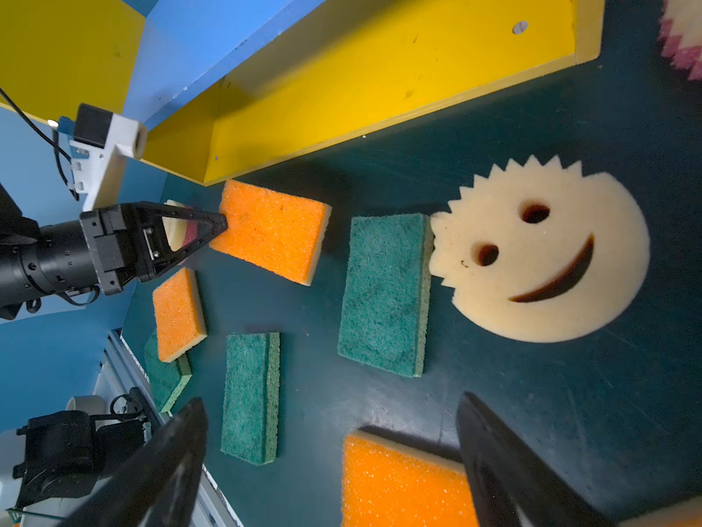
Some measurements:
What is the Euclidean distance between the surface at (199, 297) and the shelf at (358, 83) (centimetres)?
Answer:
36.0 centimetres.
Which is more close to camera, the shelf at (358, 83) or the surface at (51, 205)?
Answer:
The shelf at (358, 83).
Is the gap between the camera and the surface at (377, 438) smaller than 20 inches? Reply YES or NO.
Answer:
YES.
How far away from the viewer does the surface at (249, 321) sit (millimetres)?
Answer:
365 millimetres.
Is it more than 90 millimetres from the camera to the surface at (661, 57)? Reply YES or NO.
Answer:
YES.
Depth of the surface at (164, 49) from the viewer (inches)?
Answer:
12.2 inches.
